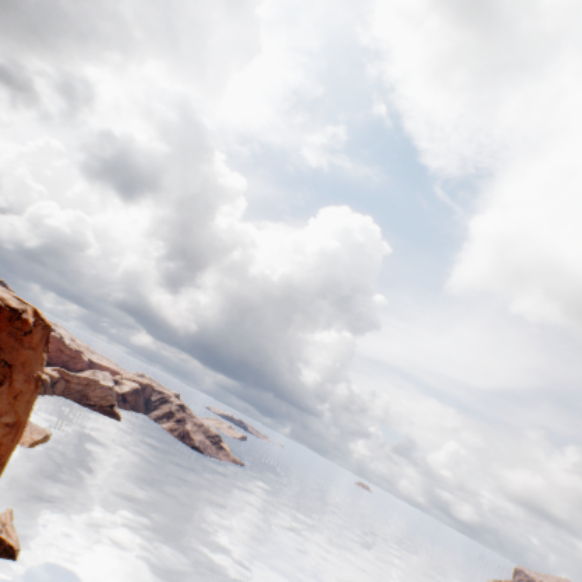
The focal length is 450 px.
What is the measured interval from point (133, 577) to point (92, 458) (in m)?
35.3

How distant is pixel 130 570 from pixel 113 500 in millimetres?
18072

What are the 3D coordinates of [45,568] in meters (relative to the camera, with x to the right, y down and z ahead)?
(-22.24, 25.07, 38.64)

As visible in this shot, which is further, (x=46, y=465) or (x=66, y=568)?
(x=46, y=465)

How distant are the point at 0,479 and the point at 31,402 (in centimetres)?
1076

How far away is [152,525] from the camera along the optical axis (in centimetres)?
6088

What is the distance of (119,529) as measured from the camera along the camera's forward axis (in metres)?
54.1

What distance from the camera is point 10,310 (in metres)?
45.0

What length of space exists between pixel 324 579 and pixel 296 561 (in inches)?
217

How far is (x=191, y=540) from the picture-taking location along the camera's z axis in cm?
6290

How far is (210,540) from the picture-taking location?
66.7 meters

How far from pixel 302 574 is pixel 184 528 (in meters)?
22.6

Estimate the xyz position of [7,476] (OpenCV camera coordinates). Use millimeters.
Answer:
(-34534, 22606, 52028)

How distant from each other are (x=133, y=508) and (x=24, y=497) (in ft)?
57.8

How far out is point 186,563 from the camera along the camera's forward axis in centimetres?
5492

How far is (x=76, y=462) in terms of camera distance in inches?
2725

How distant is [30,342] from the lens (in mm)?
48152

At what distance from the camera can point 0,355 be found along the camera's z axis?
141 ft

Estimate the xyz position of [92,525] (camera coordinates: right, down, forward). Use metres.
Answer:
(-23.78, 28.03, 51.52)
